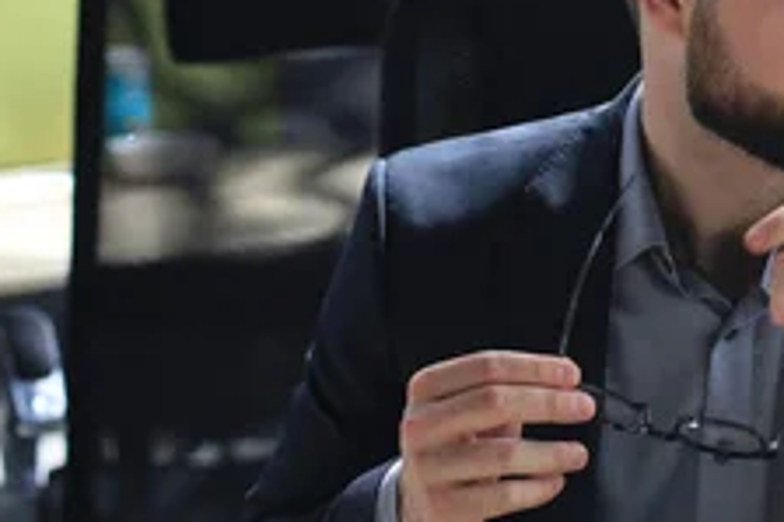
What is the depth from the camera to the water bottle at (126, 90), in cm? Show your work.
Opposite edges: (128, 44), (127, 135)
Actual span across the view ≈ 9.8 cm
Apparent span = sqrt((128 - 127)^2 + (135 - 44)^2) = 91 px
Focal length ≈ 2910 px
Depth = focal length * actual span / apparent span = 2910 * 9.8 / 91 = 313.4 cm
